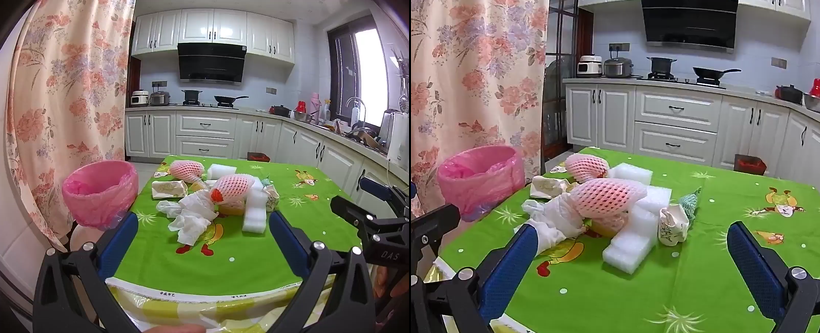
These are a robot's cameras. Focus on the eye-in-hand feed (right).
Looking at this photo, what's the depth of the crumpled patterned wrapper located at [673, 223]?
Options: 0.20 metres | 0.33 metres
0.33 metres
Give the depth of pixel [801, 139] relative to the camera.
Options: 0.67 metres | 1.85 metres | 1.11 metres | 0.40 metres
1.11 metres
What is the depth value of pixel [735, 283]?
Options: 0.27 metres | 0.39 metres
0.27 metres
How far from the camera would you say pixel [466, 181] is?
Options: 1.84 metres | 0.41 metres | 0.19 metres | 0.87 metres
0.41 metres
Pixel [591, 122] further away than pixel [810, 86]?
Options: No | Yes
Yes
Given pixel [565, 134] and pixel [741, 307], return the one closer to the camera.
Options: pixel [741, 307] | pixel [565, 134]
pixel [741, 307]
